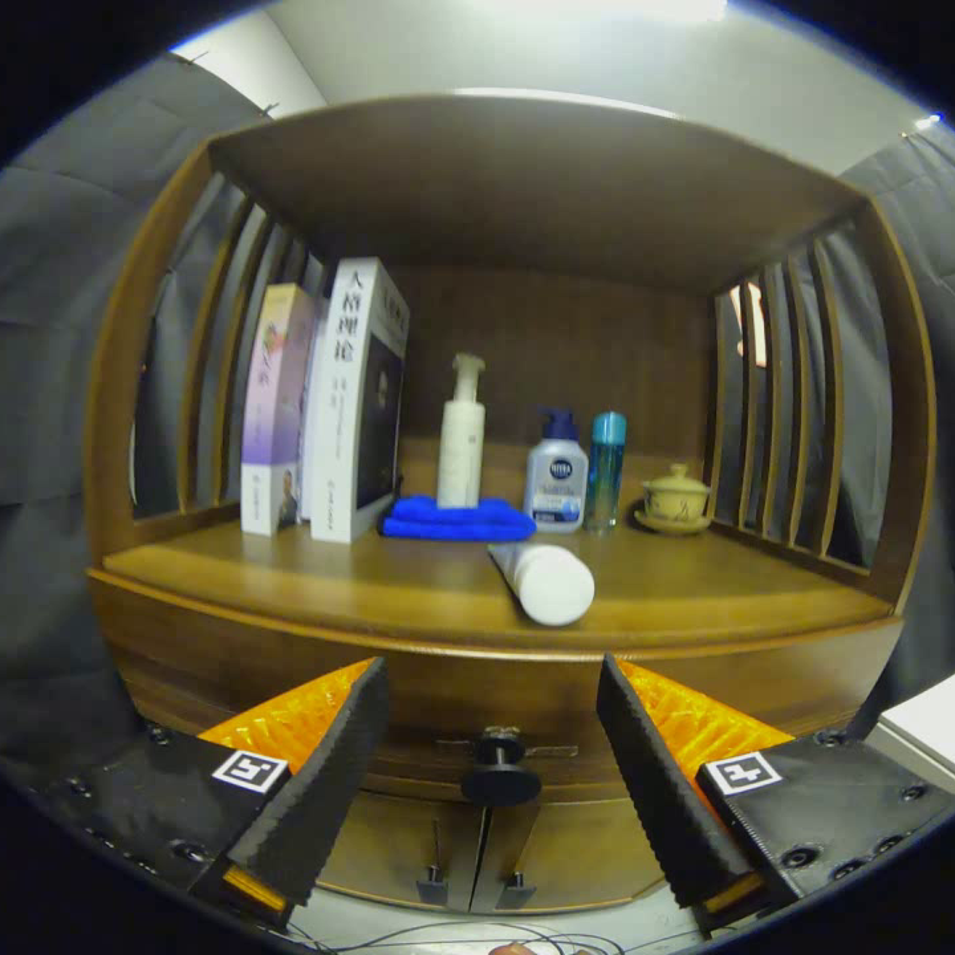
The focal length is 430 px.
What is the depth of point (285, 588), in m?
0.216
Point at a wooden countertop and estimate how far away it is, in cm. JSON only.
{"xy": [336, 584], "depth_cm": 23.4}
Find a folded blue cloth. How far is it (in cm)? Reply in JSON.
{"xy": [456, 520], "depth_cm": 36.9}
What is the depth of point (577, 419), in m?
0.527
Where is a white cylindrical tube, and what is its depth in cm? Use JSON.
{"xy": [544, 581], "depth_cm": 20.3}
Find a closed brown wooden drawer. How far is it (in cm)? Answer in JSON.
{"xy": [495, 697], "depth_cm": 18.1}
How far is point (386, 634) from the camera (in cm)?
18.9
